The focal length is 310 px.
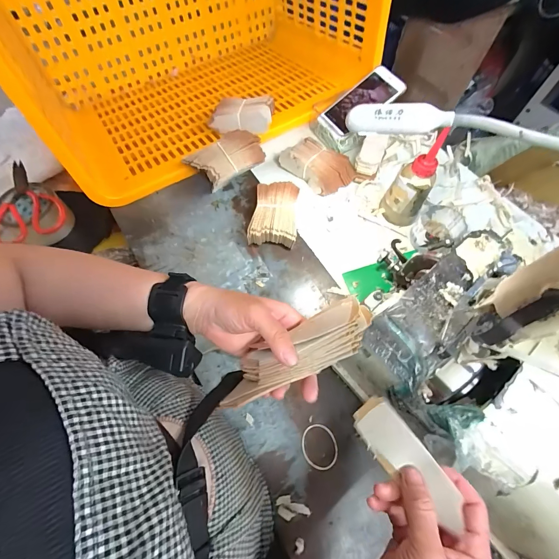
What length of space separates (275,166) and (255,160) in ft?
0.22

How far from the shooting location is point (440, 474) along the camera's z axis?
24.4 cm

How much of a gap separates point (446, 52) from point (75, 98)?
4.500ft

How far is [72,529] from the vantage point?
0.13 metres

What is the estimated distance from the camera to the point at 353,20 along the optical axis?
60.2 cm

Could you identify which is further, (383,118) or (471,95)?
(471,95)

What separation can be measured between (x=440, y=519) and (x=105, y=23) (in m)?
0.94

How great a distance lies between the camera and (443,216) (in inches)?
20.01

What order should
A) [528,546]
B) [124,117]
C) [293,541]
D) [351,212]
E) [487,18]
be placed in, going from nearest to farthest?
[528,546] → [293,541] → [351,212] → [124,117] → [487,18]

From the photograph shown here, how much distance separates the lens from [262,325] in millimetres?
261

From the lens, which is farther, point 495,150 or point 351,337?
point 495,150

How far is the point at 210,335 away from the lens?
0.31 metres

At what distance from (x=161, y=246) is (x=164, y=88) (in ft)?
1.51

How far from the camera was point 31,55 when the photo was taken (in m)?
0.60

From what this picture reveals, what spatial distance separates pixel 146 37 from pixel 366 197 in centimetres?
60.4

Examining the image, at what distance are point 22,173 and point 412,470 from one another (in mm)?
744

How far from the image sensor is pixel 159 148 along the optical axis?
0.59 meters

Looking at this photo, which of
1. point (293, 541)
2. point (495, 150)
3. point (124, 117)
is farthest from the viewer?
point (495, 150)

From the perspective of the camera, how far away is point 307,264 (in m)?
0.50

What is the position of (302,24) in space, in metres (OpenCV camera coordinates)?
(0.054, -0.608, 0.733)

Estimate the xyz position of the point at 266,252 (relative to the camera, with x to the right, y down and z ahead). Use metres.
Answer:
(-0.022, -0.045, 0.507)

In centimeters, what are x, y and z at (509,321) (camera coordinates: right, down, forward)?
(16.9, 3.1, 22.6)

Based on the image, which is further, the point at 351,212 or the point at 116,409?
the point at 351,212
